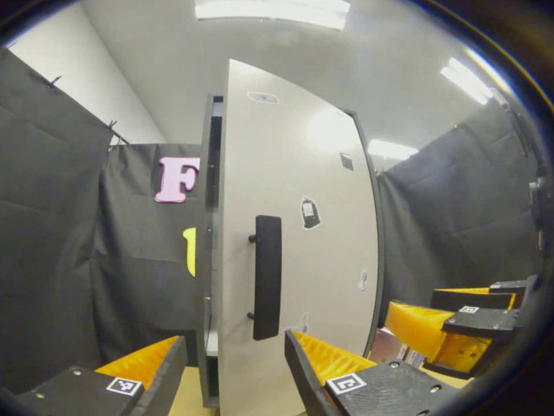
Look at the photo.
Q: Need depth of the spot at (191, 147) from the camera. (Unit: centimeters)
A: 116.9
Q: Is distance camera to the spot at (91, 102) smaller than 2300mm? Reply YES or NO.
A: YES
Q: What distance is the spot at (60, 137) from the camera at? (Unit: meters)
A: 0.570
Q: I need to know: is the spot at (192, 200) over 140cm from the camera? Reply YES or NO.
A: NO
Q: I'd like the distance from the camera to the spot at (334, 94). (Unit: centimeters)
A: 208.1
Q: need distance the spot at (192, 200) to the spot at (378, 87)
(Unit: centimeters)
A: 238.0
